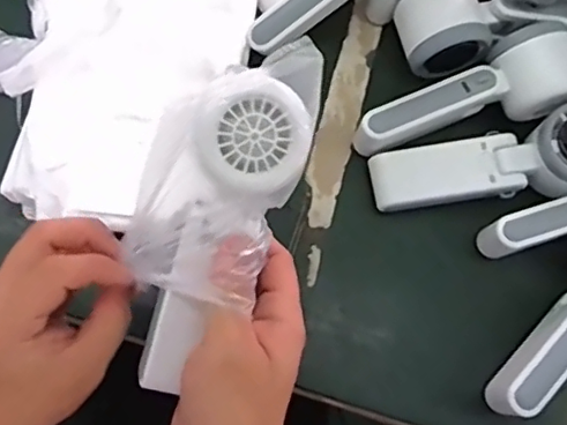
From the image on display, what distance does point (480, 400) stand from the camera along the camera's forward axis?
1.483ft

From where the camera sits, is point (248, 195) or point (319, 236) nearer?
point (248, 195)

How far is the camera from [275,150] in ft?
1.025

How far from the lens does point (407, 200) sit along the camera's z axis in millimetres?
464

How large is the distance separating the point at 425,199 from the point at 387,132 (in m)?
0.055

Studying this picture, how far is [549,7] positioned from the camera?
48.8 cm

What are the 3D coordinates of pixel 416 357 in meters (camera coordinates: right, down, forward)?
(0.091, 0.100, 0.460)

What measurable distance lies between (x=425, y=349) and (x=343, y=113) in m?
0.182

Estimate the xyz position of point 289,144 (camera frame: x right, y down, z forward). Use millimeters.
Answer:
(2, -32, 314)

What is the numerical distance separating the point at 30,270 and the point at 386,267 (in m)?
0.259

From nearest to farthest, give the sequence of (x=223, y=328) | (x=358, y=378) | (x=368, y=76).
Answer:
(x=223, y=328) → (x=358, y=378) → (x=368, y=76)

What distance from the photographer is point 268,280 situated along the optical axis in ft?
1.109

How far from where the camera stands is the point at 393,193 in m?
0.465

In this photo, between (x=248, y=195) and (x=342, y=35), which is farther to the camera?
(x=342, y=35)

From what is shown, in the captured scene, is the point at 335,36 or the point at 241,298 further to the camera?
the point at 335,36

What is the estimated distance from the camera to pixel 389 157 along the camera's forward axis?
473mm

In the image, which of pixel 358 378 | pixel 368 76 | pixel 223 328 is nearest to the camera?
pixel 223 328

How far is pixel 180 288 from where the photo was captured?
317 millimetres

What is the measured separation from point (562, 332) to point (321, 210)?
0.566 ft

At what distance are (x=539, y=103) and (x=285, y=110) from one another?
0.804 ft

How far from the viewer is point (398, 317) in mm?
470

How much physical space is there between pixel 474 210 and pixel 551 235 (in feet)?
0.175

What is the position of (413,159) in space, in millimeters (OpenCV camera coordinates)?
(91, -37, 472)
